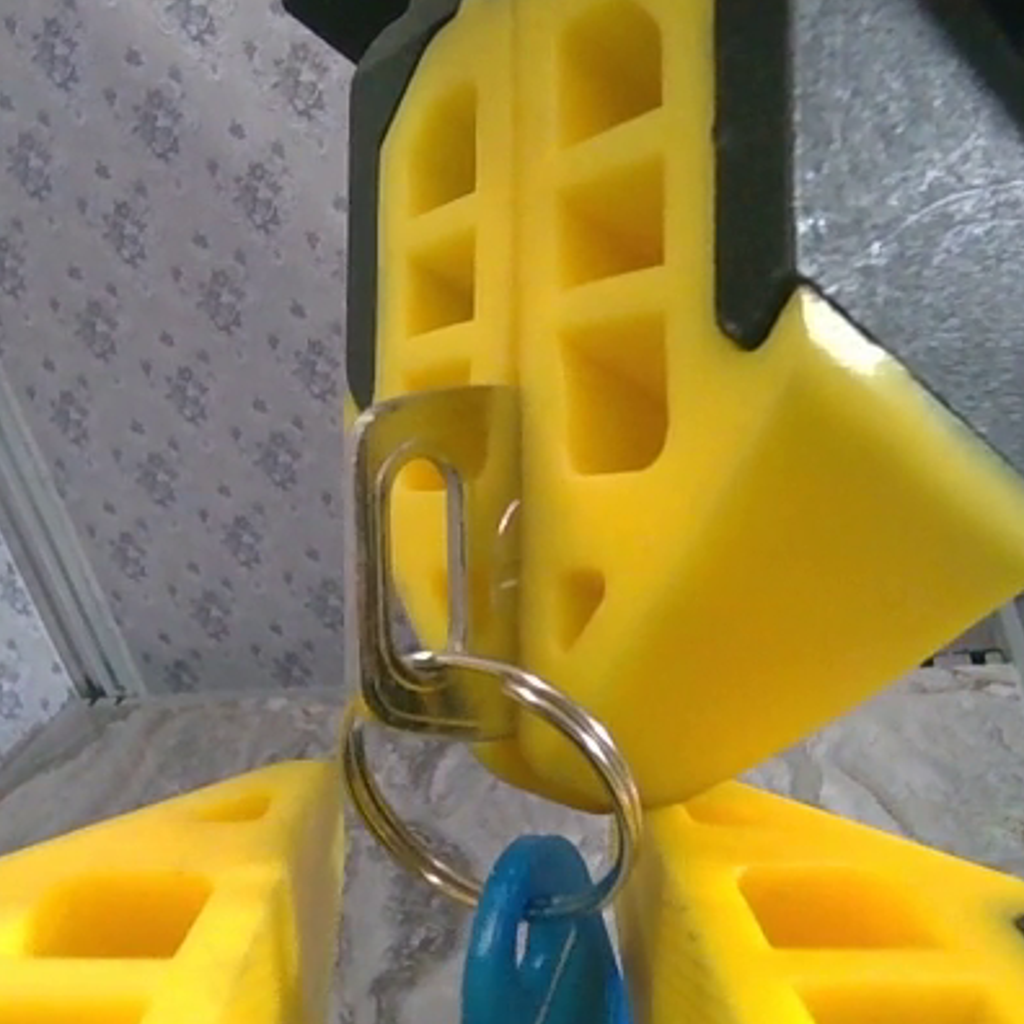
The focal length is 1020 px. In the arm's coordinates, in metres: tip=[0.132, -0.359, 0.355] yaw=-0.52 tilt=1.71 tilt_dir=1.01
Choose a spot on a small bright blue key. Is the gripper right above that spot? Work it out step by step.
Small bright blue key: at (546, 994)
Spot straight below the gripper: (474, 815)
Gap right in the picture ≈ 0.004 m
Gap up in the picture ≈ -0.013 m
Picture right, in the arm's axes = (cos(yaw), sin(yaw)) = (cos(-0.52), sin(-0.52)) = (0.868, -0.497)
Picture up, in the arm's axes = (-sin(yaw), cos(yaw)) = (0.497, 0.868)
Move = gap right * picture right + gap up * picture up = 0.004 * (0.868, -0.497) + (-0.013) * (0.497, 0.868) = (-0.003, -0.013) m
New position = tip + move = (0.132, -0.359) + (-0.003, -0.013) = (0.129, -0.372) m
Distance to move = sqrt((-0.003)^2 + (-0.013)^2) = 0.013 m
Lined up (within 0.02 m)? 0.013 < 0.02, so yes
